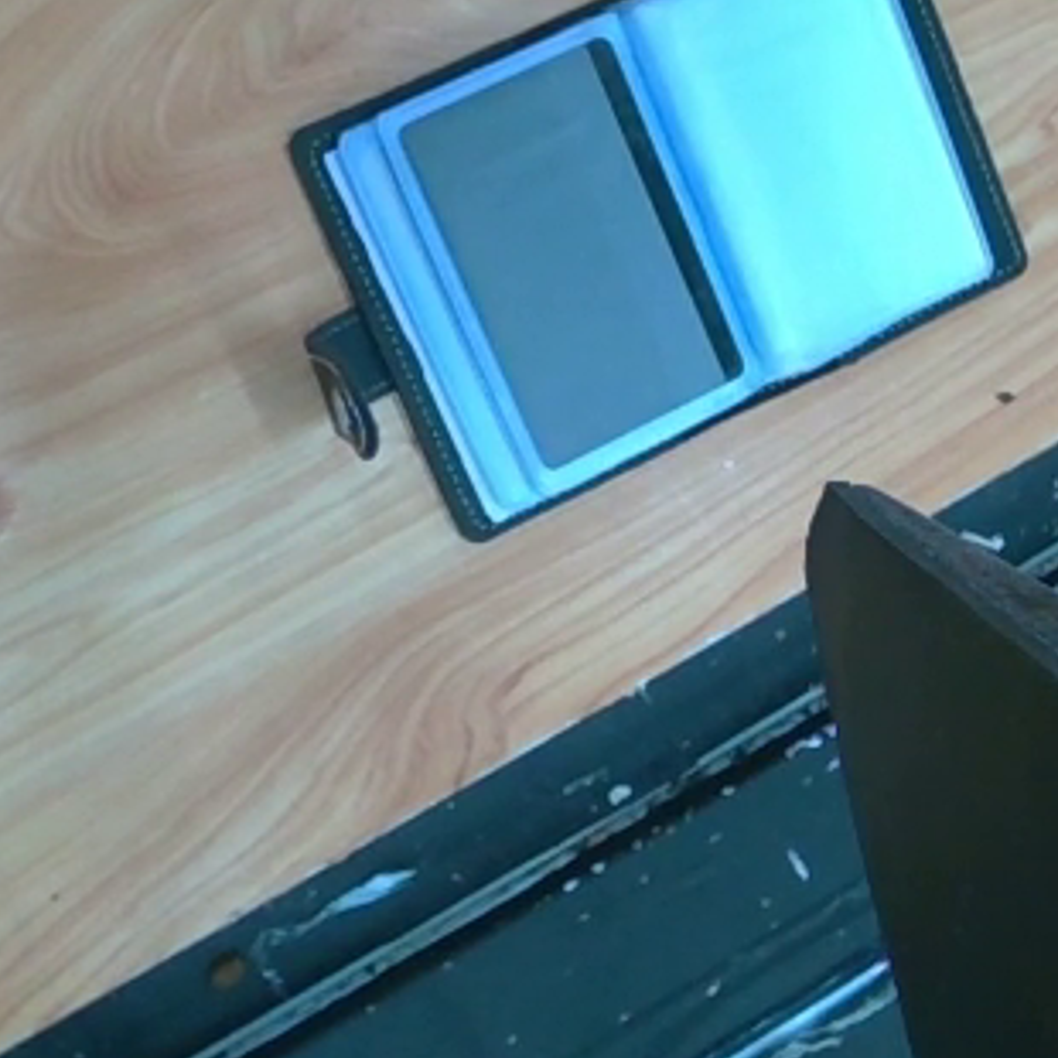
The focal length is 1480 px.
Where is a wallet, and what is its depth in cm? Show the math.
Position in the image: (660, 203)
Edge pixels: (314, 368), (961, 83)
Span in pixels = sqrt((961 - 314)^2 + (368 - 83)^2) = 707 px
True span ≈ 17.0 cm
Distance from the camera = focal length * true span / span in pixels = 1480 * 17.0 / 707 = 35.6 cm
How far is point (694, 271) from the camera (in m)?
0.341
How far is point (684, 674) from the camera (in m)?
0.364
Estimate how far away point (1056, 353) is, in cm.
37.6
